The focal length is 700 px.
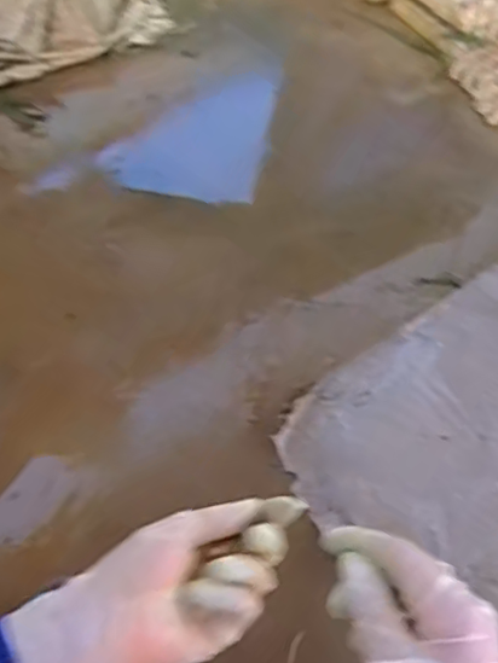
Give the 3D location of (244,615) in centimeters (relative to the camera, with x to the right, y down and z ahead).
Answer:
(-0.1, 15.7, 37.2)

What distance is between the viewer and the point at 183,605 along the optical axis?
363mm

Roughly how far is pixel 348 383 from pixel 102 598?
67.7cm

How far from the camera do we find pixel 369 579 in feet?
1.028

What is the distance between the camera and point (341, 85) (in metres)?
1.356

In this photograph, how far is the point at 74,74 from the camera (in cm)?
139.0

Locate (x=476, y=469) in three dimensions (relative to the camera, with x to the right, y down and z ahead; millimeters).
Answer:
(307, 186, 887)

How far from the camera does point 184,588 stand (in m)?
0.364

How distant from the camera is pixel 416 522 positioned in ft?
2.771

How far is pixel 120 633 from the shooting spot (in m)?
0.334

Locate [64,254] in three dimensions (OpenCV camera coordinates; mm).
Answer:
(-286, -116, 1184)

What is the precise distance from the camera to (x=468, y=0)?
51.70 inches

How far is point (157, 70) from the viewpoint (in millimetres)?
1449

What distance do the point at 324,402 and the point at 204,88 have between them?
81.5 cm
